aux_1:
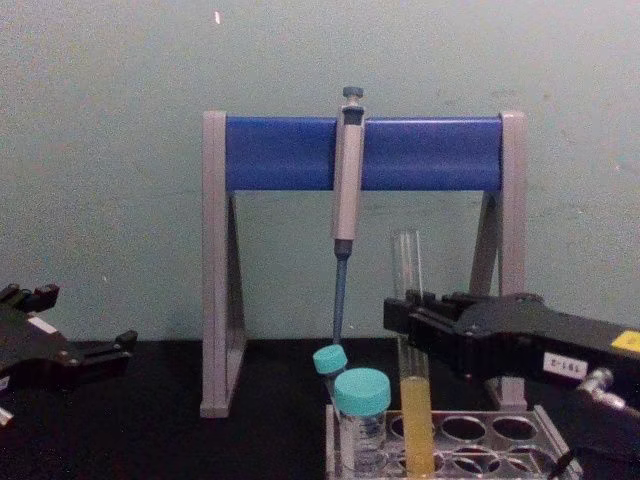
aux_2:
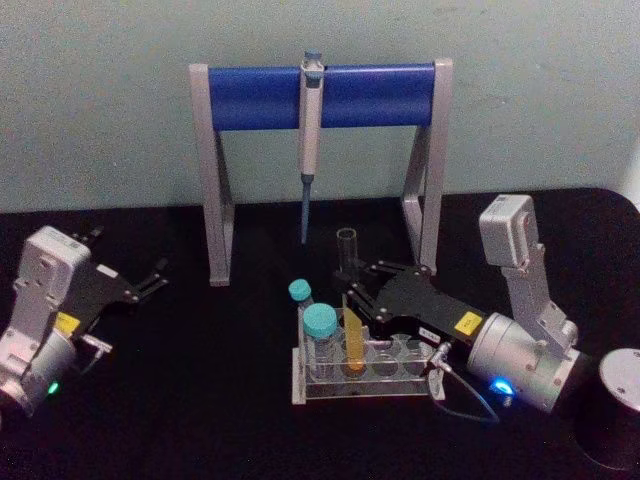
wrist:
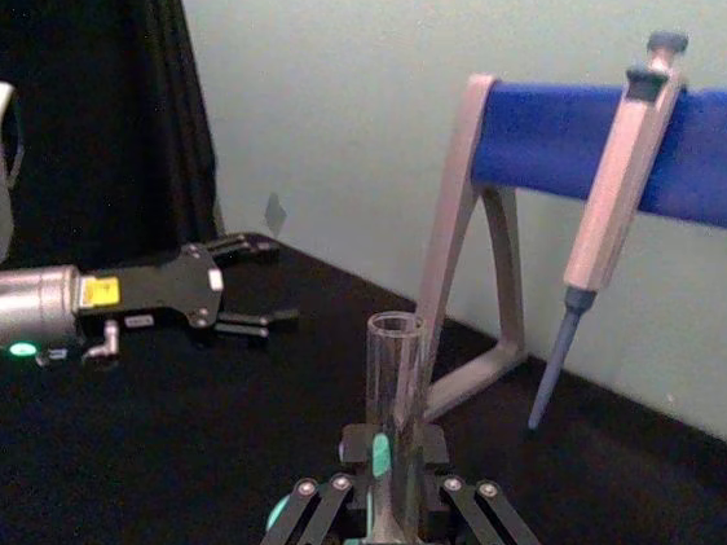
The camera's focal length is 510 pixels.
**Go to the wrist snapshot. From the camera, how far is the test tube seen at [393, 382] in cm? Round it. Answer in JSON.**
{"estimate_cm": 14}

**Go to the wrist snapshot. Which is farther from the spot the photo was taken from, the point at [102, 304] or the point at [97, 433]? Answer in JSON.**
{"estimate": "point at [97, 433]"}

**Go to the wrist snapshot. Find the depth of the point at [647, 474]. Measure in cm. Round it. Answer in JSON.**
{"estimate_cm": 37}

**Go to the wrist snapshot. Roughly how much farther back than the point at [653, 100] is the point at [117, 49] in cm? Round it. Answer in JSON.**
{"estimate_cm": 60}

